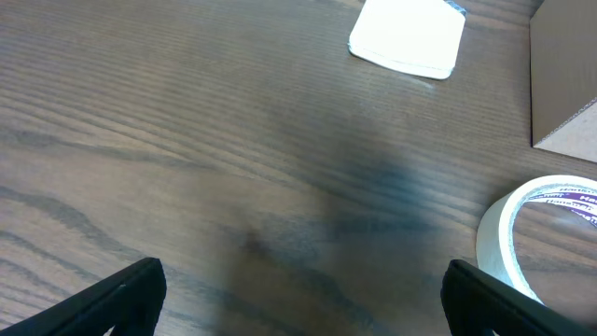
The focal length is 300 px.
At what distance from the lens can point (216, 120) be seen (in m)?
0.216

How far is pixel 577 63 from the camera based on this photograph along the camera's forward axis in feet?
0.586

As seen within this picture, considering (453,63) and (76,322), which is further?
(453,63)

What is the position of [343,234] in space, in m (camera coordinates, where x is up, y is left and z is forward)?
(-0.039, -0.025, 0.180)

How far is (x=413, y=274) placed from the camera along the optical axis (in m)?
0.169

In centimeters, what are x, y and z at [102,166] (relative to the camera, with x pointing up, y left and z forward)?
(0.1, 13.3, 20.1)

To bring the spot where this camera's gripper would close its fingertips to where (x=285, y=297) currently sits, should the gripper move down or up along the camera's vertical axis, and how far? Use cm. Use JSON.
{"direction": "down", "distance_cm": 3.7}

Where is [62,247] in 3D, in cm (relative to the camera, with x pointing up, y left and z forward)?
(-4.7, 14.2, 17.8)

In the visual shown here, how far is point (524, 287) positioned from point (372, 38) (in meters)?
0.187

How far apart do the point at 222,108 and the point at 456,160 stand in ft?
0.545

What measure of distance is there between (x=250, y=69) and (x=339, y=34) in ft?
0.265

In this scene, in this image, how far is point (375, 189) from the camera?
19.2 cm

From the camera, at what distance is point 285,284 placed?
0.168 metres

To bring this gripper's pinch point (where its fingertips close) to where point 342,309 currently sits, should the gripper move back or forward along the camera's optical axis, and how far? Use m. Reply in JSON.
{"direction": "forward", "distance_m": 0.067}

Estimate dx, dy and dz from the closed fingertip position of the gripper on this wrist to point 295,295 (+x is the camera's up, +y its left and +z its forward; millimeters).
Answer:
(-36, 2, 70)

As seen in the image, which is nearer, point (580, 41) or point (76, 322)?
point (76, 322)

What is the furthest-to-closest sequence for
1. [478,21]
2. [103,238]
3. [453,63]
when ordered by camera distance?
[478,21]
[453,63]
[103,238]

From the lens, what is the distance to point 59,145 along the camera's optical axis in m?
0.209

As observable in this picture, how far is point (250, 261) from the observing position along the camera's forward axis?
17.4cm

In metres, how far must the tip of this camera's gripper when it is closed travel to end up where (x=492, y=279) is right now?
0.054

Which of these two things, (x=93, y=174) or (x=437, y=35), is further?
(x=437, y=35)

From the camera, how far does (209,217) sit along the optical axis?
7.31 inches

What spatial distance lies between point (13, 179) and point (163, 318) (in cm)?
14.2

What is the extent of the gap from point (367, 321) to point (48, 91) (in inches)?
10.97

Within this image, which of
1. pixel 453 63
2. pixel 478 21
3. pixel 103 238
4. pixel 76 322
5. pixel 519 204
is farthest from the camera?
pixel 478 21

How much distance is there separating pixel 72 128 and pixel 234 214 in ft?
0.456

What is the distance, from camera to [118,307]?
0.073m
